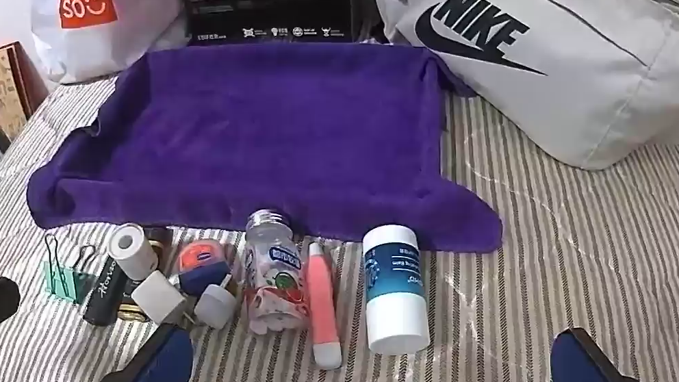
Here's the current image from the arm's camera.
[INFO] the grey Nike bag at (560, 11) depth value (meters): 0.278
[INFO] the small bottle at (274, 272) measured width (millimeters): 36
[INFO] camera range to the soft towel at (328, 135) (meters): 0.363
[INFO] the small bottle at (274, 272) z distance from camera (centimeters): 24.5
